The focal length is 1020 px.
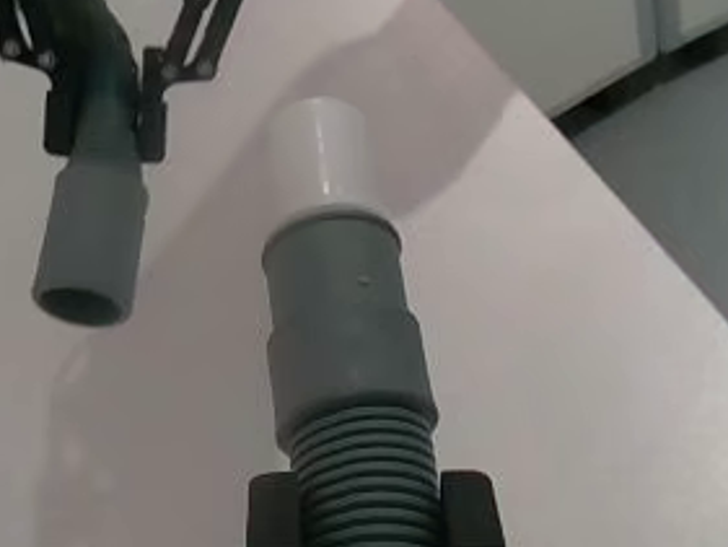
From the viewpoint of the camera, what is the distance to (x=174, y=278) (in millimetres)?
466

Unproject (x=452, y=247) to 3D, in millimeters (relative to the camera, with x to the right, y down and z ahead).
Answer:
(36, -10, 431)

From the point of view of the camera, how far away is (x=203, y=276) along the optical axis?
0.46 meters

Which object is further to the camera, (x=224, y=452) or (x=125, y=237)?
(x=224, y=452)

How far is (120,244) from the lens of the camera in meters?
0.26

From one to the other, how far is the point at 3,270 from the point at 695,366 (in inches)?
12.92

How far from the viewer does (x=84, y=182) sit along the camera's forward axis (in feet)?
0.86

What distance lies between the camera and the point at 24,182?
56.0cm

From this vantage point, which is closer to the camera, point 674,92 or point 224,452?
point 224,452

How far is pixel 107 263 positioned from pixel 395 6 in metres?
0.36

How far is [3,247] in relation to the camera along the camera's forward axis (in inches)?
20.38

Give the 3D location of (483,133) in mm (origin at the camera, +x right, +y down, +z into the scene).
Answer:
(54, -63, 479)

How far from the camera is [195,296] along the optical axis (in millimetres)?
453

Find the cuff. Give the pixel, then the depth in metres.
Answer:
(91, 247), 0.254 metres

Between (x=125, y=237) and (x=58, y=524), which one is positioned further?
(x=58, y=524)

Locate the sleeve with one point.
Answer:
[343,322]

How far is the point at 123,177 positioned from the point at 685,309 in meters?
0.22

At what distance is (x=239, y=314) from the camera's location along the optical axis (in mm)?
438

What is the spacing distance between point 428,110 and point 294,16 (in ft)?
0.44
